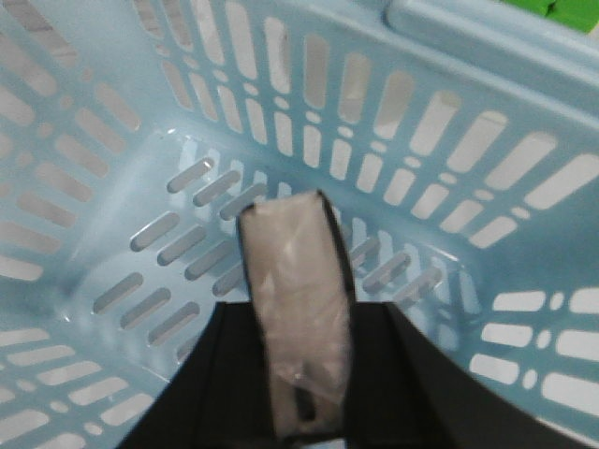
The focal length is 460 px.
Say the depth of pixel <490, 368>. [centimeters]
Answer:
24.9cm
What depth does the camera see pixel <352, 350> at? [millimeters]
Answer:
94mm
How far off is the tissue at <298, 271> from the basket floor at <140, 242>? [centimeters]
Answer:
24.5cm
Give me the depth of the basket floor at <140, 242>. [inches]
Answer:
12.5in
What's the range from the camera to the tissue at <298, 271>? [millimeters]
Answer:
97mm
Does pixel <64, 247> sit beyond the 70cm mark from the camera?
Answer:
no
